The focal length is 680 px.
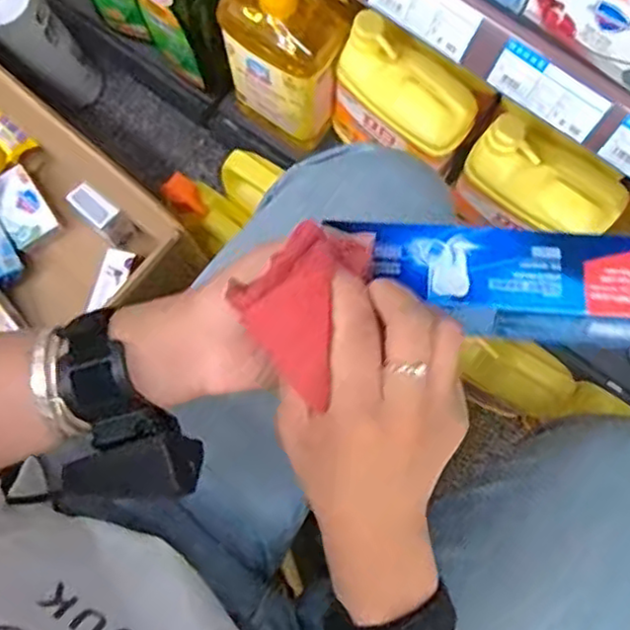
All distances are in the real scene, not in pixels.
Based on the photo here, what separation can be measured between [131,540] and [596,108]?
0.394m

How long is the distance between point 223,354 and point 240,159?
44.5 cm

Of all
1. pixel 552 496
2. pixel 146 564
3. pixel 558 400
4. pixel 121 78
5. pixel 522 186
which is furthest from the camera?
pixel 121 78

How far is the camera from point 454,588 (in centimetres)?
48.6

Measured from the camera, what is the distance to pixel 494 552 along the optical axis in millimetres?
491

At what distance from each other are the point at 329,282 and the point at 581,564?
306mm

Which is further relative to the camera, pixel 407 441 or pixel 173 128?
pixel 173 128

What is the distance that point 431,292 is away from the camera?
1.141 ft

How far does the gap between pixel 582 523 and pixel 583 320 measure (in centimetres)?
21.0

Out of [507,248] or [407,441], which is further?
[507,248]

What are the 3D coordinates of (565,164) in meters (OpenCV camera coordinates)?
(0.231, -0.139, 0.613)

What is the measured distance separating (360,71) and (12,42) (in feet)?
1.421

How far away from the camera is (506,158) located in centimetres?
63.4

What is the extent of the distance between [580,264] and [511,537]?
0.776 ft

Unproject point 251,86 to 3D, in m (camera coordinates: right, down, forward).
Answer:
(-0.070, -0.252, 0.746)

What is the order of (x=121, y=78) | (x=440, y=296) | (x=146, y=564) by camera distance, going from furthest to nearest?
(x=121, y=78)
(x=146, y=564)
(x=440, y=296)

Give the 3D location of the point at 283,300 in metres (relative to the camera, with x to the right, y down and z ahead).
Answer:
(-0.014, -0.007, 0.307)

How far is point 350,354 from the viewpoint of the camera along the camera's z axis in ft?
0.996

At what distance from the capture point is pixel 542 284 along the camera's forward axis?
34.5 cm

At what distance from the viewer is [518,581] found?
0.477 metres

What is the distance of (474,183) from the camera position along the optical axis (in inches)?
26.85

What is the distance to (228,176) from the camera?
2.512 feet

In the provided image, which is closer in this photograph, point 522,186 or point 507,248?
point 507,248
